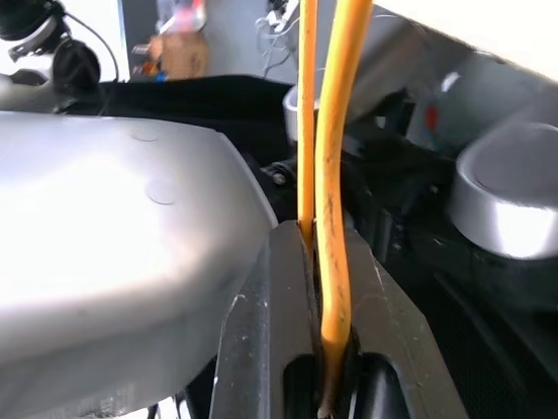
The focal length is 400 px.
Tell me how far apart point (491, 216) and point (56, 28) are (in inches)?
16.54

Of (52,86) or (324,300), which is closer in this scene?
(324,300)

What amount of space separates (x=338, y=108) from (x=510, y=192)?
227 mm

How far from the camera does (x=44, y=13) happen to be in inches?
14.64

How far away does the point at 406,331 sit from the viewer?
0.206 ft

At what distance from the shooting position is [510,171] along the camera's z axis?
254 mm

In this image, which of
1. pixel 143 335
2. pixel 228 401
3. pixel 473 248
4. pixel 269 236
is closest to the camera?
pixel 228 401

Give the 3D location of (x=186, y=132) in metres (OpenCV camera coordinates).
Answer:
(-0.064, -0.054, 0.275)

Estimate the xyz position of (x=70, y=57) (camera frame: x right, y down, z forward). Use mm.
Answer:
(-198, -144, 365)

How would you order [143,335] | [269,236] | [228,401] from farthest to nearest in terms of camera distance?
1. [143,335]
2. [269,236]
3. [228,401]

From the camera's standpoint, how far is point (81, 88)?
377mm

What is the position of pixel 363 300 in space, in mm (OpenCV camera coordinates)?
(14, 15, 67)

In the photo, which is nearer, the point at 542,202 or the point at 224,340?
the point at 224,340

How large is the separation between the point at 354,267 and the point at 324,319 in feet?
0.04

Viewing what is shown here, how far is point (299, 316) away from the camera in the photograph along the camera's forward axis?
0.208ft

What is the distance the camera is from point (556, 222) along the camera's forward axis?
9.33 inches

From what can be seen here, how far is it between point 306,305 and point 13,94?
0.38 metres

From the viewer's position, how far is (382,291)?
6.9 centimetres

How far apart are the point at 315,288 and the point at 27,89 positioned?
1.231ft

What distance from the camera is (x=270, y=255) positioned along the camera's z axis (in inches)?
2.94

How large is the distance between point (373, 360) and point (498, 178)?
0.774ft

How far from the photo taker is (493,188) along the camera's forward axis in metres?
0.25

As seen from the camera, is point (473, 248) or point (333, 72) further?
point (473, 248)
